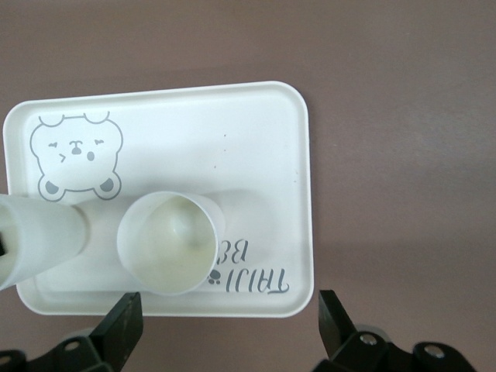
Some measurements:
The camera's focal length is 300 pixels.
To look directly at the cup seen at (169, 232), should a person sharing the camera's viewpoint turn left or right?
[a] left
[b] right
a
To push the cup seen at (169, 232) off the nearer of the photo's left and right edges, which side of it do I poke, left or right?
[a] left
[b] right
b
